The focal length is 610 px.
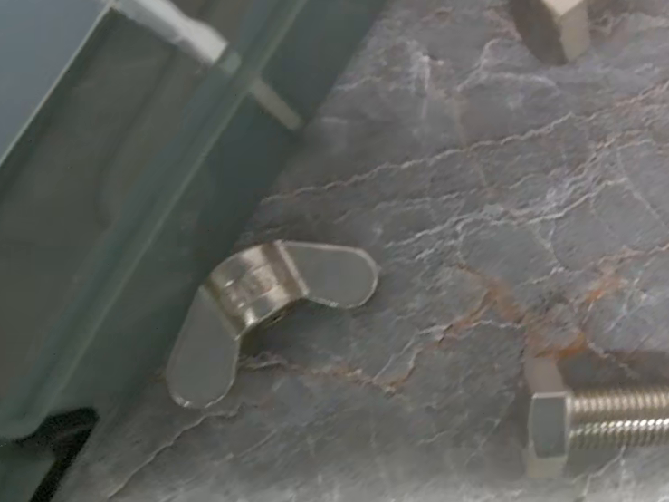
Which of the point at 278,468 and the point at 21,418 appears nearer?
the point at 21,418

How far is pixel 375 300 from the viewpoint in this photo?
16.8 cm

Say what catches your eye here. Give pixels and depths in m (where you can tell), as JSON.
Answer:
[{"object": "smoky-grey translucent plastic organizer box", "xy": [156, 149]}, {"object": "silver wing nut", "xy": [255, 278], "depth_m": 0.161}, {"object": "shiny silver hex-head bolt", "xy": [617, 418], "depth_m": 0.134}]

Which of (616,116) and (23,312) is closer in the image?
(616,116)

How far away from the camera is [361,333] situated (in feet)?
0.552

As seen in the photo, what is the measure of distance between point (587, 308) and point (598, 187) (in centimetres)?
3.1

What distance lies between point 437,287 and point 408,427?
0.036 meters

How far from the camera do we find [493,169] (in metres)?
0.163

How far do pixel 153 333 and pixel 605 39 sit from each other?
137 millimetres

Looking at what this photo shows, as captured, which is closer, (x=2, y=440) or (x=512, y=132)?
(x=2, y=440)

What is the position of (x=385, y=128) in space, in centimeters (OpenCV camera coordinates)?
(1.5, -3.1, 17.2)

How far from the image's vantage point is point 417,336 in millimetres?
164

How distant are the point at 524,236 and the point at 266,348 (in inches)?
2.96

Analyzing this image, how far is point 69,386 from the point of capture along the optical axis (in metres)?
0.142

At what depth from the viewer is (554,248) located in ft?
0.512

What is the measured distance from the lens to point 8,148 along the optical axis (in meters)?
0.192

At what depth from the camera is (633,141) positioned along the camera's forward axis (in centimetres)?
15.3

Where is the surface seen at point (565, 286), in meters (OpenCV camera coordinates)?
(0.062, 0.009, 0.154)
